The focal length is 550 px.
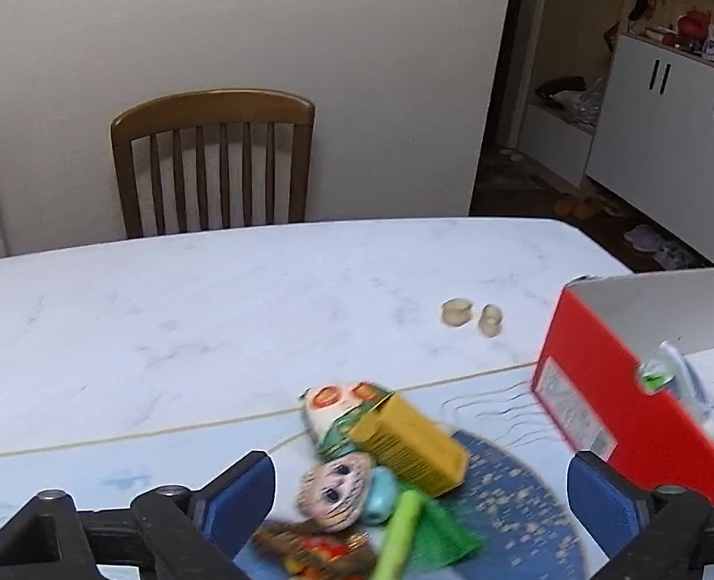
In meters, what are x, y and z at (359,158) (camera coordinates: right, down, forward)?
(0.002, -0.344, 1.402)

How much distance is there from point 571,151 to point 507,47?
2.624ft

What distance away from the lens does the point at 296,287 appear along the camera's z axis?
1.866 ft

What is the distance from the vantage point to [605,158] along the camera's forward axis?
8.297 feet

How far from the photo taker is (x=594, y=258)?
2.229ft

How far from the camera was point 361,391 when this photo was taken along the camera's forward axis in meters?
0.39

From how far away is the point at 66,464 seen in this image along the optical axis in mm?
356

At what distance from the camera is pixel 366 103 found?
4.342 ft

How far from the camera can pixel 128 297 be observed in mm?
534

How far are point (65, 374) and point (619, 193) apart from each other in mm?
2646

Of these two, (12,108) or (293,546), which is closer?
(293,546)

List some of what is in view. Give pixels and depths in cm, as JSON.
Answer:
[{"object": "green tube", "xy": [392, 547], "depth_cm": 30.8}, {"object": "blue-and-white packet", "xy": [683, 376], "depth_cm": 39.1}, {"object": "wooden chair", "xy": [213, 109], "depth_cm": 113.4}, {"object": "yellow box", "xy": [410, 445], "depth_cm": 33.7}, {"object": "white marble table", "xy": [137, 318], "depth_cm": 50.8}]

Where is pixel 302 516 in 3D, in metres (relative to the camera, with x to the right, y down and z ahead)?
(-0.039, 0.150, 0.342)

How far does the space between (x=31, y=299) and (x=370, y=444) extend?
1.358ft

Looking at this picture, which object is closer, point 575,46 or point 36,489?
point 36,489

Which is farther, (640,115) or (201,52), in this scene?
(640,115)

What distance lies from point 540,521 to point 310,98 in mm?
1143

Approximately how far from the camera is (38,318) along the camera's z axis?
1.621 ft
